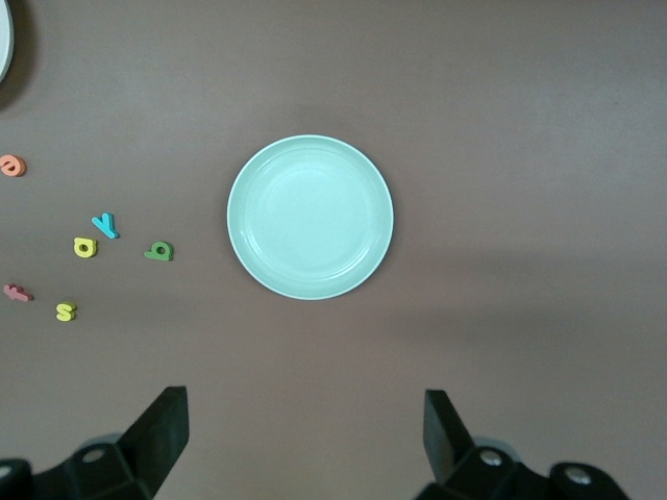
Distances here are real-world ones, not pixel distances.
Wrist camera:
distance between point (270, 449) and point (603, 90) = 639 millimetres
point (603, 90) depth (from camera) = 470 millimetres
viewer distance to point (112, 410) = 574 millimetres
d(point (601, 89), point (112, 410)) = 768 millimetres
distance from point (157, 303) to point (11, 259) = 200 millimetres
